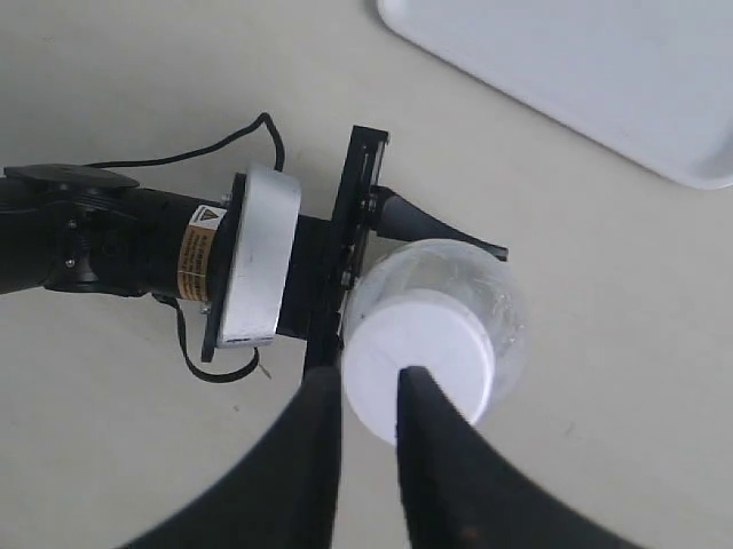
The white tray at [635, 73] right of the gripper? Yes
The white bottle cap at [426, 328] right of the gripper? Yes
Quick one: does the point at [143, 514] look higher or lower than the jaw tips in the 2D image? Lower
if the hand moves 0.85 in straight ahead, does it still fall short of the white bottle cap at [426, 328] Yes
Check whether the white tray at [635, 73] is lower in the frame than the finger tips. No
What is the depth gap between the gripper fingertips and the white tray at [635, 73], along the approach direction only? 0.273 m
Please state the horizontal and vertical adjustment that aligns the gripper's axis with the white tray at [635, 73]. 0.172 m to the right, 0.054 m up
